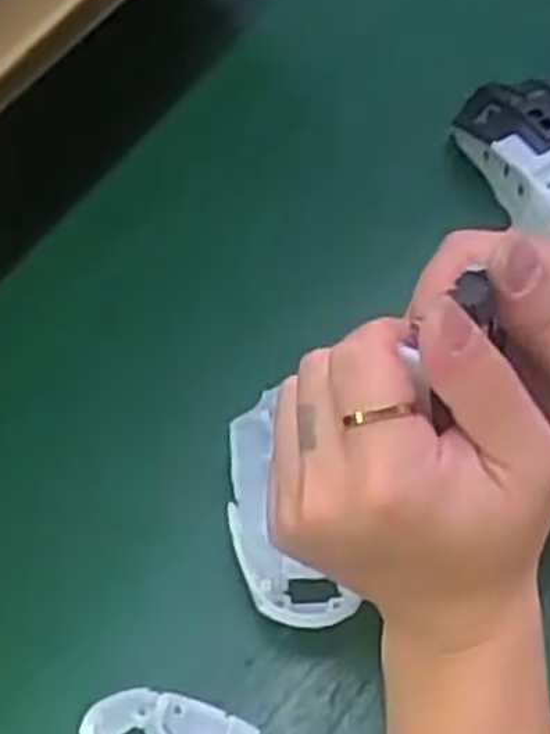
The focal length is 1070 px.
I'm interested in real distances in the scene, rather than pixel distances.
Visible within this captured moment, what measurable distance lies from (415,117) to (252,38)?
10.4 cm

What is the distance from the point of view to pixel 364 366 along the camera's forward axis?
0.324 meters

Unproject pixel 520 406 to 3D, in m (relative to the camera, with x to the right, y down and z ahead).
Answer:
(0.075, 0.012, 0.324)

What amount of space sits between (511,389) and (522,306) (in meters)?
0.039

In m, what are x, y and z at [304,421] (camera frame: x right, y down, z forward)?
(0.010, 0.018, 0.341)

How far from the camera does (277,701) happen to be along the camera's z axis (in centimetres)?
43.3

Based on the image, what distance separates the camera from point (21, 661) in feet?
1.447

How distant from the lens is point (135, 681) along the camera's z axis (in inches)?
17.09

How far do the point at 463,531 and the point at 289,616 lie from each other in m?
0.112

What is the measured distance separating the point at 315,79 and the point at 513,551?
1.061ft

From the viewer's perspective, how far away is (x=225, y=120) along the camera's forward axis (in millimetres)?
552

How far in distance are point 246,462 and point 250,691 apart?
9.5 centimetres

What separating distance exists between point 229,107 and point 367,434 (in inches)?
11.07

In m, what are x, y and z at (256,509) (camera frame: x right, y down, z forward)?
(-0.007, 0.059, 0.445)

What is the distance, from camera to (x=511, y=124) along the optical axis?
0.523 metres

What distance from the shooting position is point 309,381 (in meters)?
0.347

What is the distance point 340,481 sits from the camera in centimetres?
32.5

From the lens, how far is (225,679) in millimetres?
438
